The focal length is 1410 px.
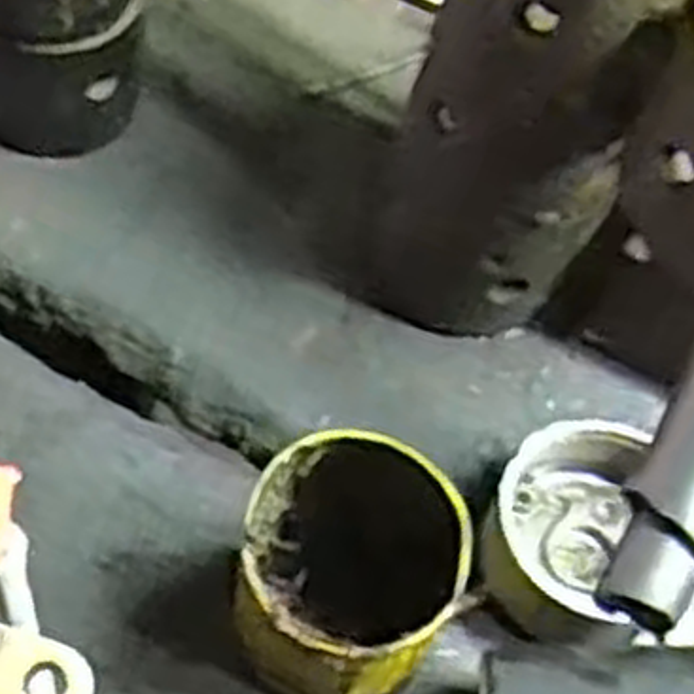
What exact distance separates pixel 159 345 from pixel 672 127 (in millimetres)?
248

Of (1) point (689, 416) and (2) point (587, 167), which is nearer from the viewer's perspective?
(1) point (689, 416)

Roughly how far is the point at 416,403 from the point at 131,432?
119mm

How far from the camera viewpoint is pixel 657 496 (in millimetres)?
338

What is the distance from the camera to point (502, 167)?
0.531m

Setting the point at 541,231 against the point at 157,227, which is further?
the point at 157,227

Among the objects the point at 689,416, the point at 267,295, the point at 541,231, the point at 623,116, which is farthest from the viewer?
the point at 267,295

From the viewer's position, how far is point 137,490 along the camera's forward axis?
56.4 cm

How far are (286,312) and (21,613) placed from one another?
0.558 ft

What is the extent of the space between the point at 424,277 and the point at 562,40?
5.89 inches

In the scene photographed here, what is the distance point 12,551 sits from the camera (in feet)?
1.776

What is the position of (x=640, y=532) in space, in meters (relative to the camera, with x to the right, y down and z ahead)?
(0.069, 0.044, 0.340)

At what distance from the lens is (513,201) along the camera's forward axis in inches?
21.03

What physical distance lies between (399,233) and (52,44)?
160mm

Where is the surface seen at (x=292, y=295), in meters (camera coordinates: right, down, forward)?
(-0.024, -0.022, 0.612)

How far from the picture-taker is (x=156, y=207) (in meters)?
0.629

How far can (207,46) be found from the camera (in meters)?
0.659

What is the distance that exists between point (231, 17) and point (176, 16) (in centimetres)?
2.8

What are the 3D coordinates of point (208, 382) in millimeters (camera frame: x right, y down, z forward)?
(-58, 15, 594)

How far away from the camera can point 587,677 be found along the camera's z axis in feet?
1.559

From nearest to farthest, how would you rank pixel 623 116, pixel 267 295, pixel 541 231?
pixel 623 116, pixel 541 231, pixel 267 295

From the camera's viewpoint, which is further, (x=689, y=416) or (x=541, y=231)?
(x=541, y=231)

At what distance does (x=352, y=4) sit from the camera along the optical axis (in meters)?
0.658
